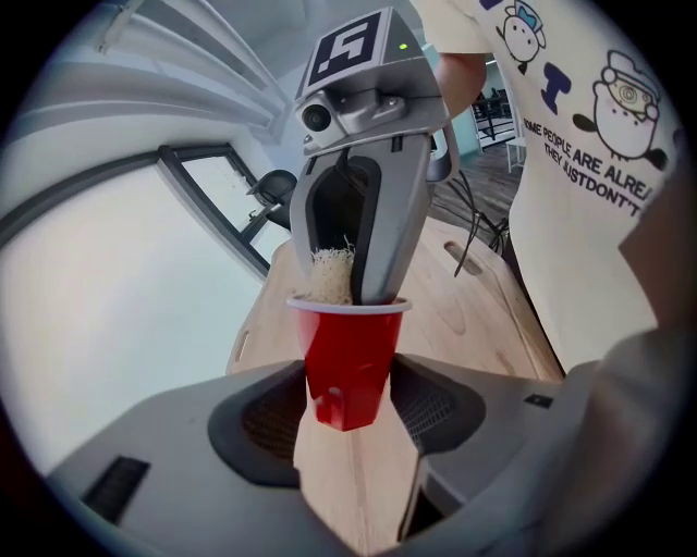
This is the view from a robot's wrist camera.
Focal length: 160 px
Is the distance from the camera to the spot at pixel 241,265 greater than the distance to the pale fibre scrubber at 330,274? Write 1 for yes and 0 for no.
1
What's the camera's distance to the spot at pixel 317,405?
Approx. 96 mm
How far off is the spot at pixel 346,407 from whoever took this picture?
Approx. 89 mm
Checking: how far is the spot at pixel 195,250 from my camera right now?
Approx. 760 mm
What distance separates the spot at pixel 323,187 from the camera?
Approx. 105 mm
